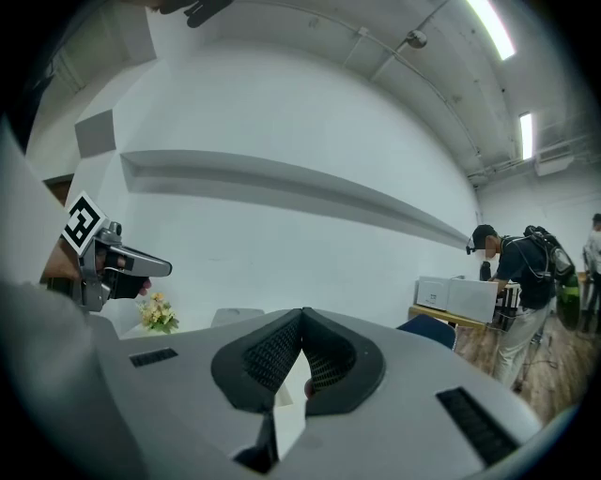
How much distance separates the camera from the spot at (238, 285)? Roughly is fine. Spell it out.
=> Sixty centimetres
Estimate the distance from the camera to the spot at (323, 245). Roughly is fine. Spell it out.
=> Seventy-five centimetres
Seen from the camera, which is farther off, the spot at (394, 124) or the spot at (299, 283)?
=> The spot at (394, 124)
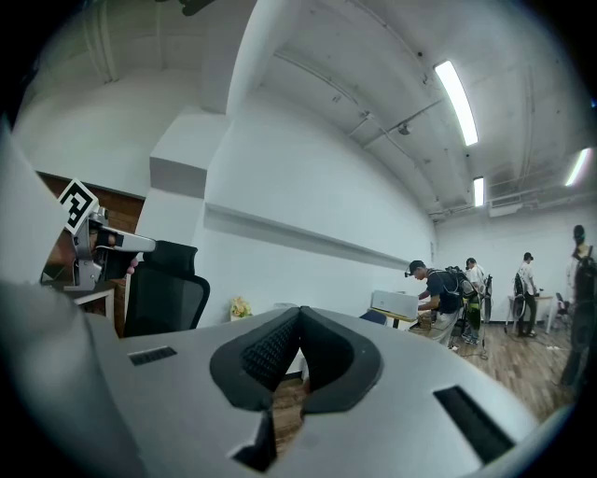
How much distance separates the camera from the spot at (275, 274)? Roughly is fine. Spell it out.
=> One hundred sixteen centimetres
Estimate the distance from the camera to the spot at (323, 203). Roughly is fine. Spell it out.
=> One hundred thirty centimetres
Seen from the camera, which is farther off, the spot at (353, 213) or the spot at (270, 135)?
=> The spot at (353, 213)
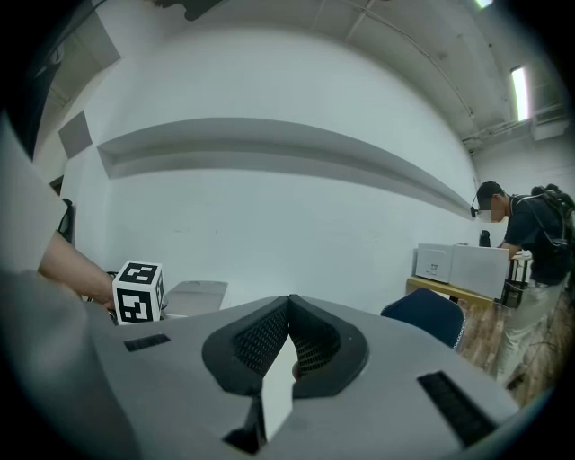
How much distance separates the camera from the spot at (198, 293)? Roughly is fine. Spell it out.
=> Thirty-seven centimetres
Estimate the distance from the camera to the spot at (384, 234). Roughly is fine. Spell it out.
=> Seventy-two centimetres
